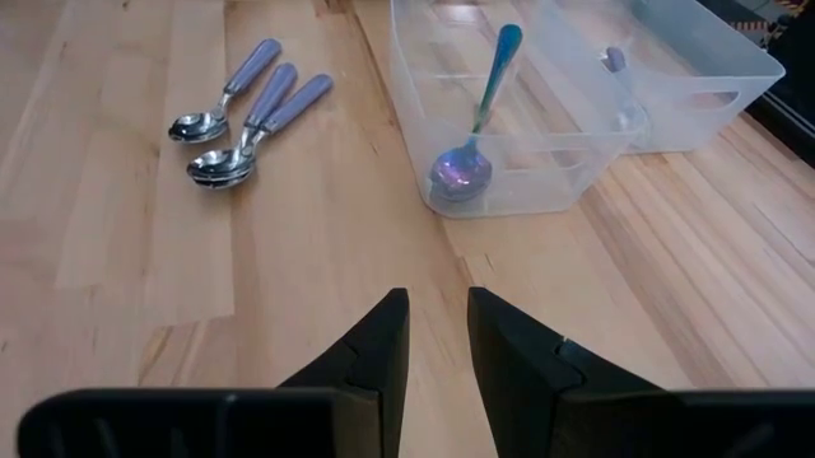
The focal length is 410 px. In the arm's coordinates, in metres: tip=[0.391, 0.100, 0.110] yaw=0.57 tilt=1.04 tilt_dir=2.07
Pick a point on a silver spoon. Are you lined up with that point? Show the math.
Silver spoon: pixel (196, 127)
Where the gripper would land, going straight down: (396, 424)
Error right in the picture ≈ -0.150 m
Error up in the picture ≈ 0.191 m
Picture right, in the arm's axes = (cos(yaw), sin(yaw)) = (cos(0.57), sin(0.57)) = (0.842, 0.540)
Picture up, in the arm's axes = (-sin(yaw), cos(yaw)) = (-0.540, 0.842)
Move = error right * picture right + error up * picture up = -0.150 * (0.842, 0.540) + 0.191 * (-0.540, 0.842) = (-0.229, 0.080) m
New position = tip + move = (0.391, 0.100) + (-0.229, 0.080) = (0.162, 0.180) m
Length of the move = sqrt((-0.229)^2 + 0.080^2) = 0.243 m
Lined up (within 0.02 m)? 0.243 >= 0.02, so no
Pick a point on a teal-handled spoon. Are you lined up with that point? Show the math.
Teal-handled spoon: pixel (462, 167)
Where the gripper would land, going straight down: (396, 424)
Error right in the picture ≈ 0.035 m
Error up in the picture ≈ 0.140 m
Picture right, in the arm's axes = (cos(yaw), sin(yaw)) = (cos(0.57), sin(0.57)) = (0.842, 0.540)
Picture up, in the arm's axes = (-sin(yaw), cos(yaw)) = (-0.540, 0.842)
Move = error right * picture right + error up * picture up = 0.035 * (0.842, 0.540) + 0.140 * (-0.540, 0.842) = (-0.046, 0.137) m
New position = tip + move = (0.391, 0.100) + (-0.046, 0.137) = (0.345, 0.237) m
Length of the move = sqrt((-0.046)^2 + 0.137^2) = 0.145 m
Lined up (within 0.02 m)? 0.145 >= 0.02, so no
